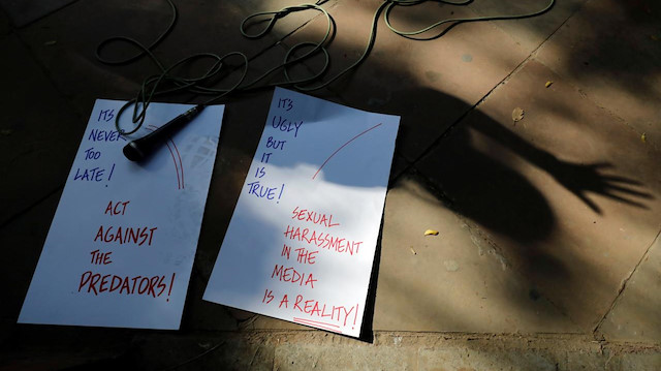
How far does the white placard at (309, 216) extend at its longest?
0.52 m
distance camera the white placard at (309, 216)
1.26 m
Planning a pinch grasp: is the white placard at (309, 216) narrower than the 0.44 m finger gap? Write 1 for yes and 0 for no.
1
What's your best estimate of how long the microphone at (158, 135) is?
0.23 m
